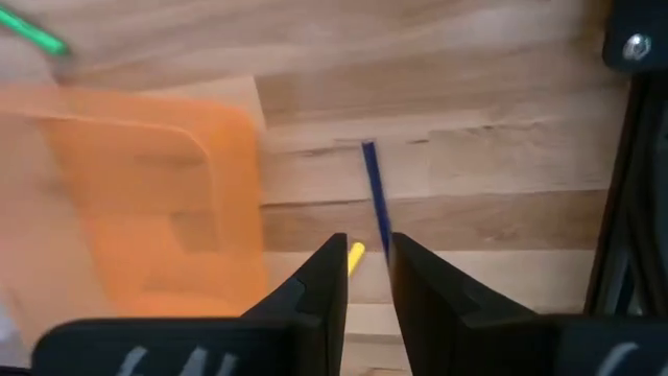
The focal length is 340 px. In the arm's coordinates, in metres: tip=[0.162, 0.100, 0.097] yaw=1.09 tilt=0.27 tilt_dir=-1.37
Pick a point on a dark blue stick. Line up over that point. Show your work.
Dark blue stick: pixel (367, 145)
Going straight down, the gripper lands at: (398, 127)
Gap right in the picture ≈ -0.018 m
Gap up in the picture ≈ -0.014 m
Picture right, in the arm's axes = (cos(yaw), sin(yaw)) = (cos(1.09), sin(1.09)) = (0.462, 0.887)
Picture up, in the arm's axes = (-sin(yaw), cos(yaw)) = (-0.887, 0.462)
Move = gap right × picture right + gap up × picture up = -0.018 × (0.462, 0.887) + (-0.014) × (-0.887, 0.462) = (0.004, -0.022) m
New position = tip + move = (0.162, 0.100) + (0.004, -0.022) = (0.166, 0.078) m
Length of the move = √(0.004² + (-0.022)²) = 0.022 m
Lined up before the move (within 0.02 m)? 0.022 ≥ 0.02, so no
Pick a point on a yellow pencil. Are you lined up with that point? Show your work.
Yellow pencil: pixel (356, 254)
Going straight down, the gripper lands at: (398, 127)
Gap right in the picture ≈ -0.022 m
Gap up in the picture ≈ -0.097 m
Picture right, in the arm's axes = (cos(yaw), sin(yaw)) = (cos(1.09), sin(1.09)) = (0.462, 0.887)
Picture up, in the arm's axes = (-sin(yaw), cos(yaw)) = (-0.887, 0.462)
Move = gap right × picture right + gap up × picture up = -0.022 × (0.462, 0.887) + (-0.097) × (-0.887, 0.462) = (0.076, -0.064) m
New position = tip + move = (0.162, 0.100) + (0.076, -0.064) = (0.238, 0.036) m
Length of the move = √(0.076² + (-0.064)²) = 0.099 m
Lined up (within 0.02 m)? 0.099 ≥ 0.02, so no
